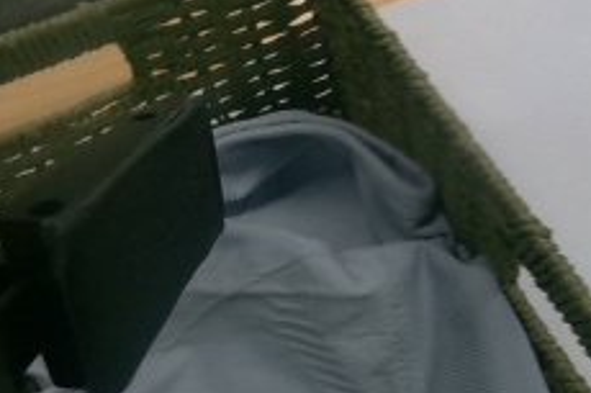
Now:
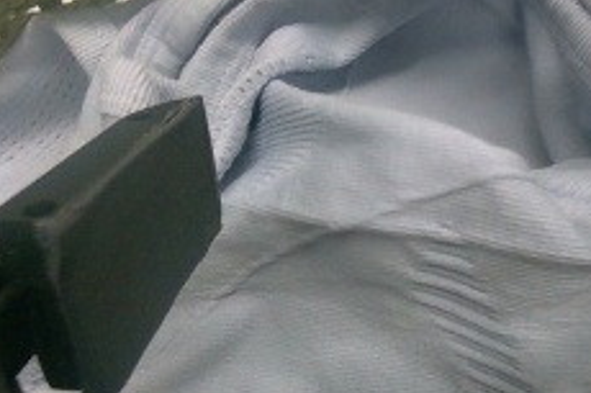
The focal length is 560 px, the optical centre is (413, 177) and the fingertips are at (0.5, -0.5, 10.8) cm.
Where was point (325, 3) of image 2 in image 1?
[228, 160]
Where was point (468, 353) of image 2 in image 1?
[311, 362]
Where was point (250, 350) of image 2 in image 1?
[186, 382]
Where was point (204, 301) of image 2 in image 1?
[156, 353]
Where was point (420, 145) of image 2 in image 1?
[268, 241]
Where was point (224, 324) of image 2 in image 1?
[169, 367]
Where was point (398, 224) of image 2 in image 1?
[259, 288]
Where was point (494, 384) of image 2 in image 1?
[329, 380]
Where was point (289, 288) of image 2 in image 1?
[206, 338]
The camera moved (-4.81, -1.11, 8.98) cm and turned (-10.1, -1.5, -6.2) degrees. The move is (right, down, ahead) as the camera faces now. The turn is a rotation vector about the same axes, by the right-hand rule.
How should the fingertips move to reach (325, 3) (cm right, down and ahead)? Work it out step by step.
In image 1: (228, 160)
Lens distortion: small
Without the rotation = (228, 160) rotated by (10.1, 1.5, 6.2) degrees = (248, 41)
Parallax in x = 248 − 325 = -77 px
Pixels from centre = 248 − 413 = -165 px
Depth = (focal length × move right − pixels from centre × move ahead) / parallax = (560 × (-4.81) − (-165) × 8.98) / (-77) = (-2693.6 − (-1481.7)) / (-77) = -1211.9 / (-77) = 15.7 cm
Right of the camera = (x − centre x) × depth / focal length = (325 − 413) × 15.7 / 560 = -2.5 cm
Down from the camera = (y − centre y) × depth / focal length = (3 − 177) × 15.7 / 560 = -4.9 cm
Offset = (right, down, depth) − fingertips = (-2.5, -4.9, 15.7) − (0.5, -0.5, 10.8) = (-3.0, -4.4, 4.9) cm
Between the fingers? no
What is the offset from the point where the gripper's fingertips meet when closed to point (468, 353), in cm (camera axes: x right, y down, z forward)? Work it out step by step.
In image 1: (311, 362)
Lens distortion: small
Without the rotation = (311, 362) rotated by (10.1, 1.5, 6.2) degrees = (316, 246)
Parallax in x = 316 − 468 = -152 px
Pixels from centre = 316 − 413 = -97 px
Depth = (focal length × move right − pixels from centre × move ahead) / parallax = (560 × (-4.81) − (-97) × 8.98) / (-152) = (-2693.6 − (-871.06)) / (-152) = -1822.54 / (-152) = 12.0 cm
Right of the camera = (x − centre x) × depth / focal length = (468 − 413) × 12.0 / 560 = 1.2 cm
Down from the camera = (y − centre y) × depth / focal length = (353 − 177) × 12.0 / 560 = 3.8 cm
Offset = (right, down, depth) − fingertips = (1.2, 3.8, 12.0) − (0.5, -0.5, 10.8) = (0.7, 4.3, 1.2) cm
Between the fingers? no
